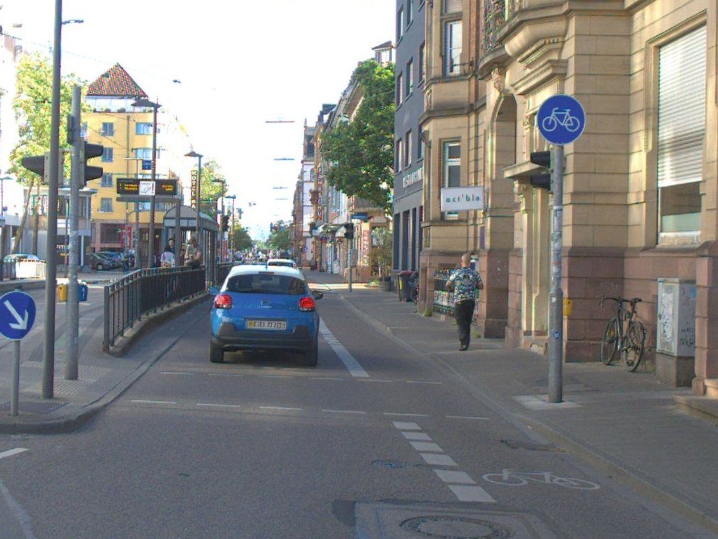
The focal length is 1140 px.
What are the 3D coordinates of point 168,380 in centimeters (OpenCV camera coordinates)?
(-227, 127, 1348)

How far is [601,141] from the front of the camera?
1859cm

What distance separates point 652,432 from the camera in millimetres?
9842

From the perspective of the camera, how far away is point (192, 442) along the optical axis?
849cm

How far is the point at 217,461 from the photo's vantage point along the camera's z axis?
7.74 m

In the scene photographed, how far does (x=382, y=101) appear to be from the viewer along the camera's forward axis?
204ft

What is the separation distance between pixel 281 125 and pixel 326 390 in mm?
48376

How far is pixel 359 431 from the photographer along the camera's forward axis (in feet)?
31.8

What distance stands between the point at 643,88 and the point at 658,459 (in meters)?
10.5

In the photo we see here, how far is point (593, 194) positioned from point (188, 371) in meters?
7.42

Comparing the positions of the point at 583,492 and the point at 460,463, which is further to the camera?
the point at 460,463

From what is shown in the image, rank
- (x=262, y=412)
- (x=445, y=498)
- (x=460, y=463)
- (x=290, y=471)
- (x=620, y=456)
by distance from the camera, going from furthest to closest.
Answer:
(x=262, y=412) > (x=620, y=456) > (x=460, y=463) > (x=290, y=471) > (x=445, y=498)

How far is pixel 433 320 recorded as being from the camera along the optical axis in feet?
98.4

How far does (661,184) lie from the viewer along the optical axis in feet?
58.5

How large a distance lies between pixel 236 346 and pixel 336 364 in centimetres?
162

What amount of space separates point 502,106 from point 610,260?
6979 millimetres

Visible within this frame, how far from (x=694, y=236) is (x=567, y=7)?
478 cm

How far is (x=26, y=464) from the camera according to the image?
7.12 m

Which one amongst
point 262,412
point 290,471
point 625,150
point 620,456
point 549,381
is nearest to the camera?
point 290,471

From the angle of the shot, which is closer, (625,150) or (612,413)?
(612,413)

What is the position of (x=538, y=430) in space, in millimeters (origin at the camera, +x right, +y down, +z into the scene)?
(1684, 1452, 10926)

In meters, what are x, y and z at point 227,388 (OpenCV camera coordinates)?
(-1.52, 1.30, 12.97)
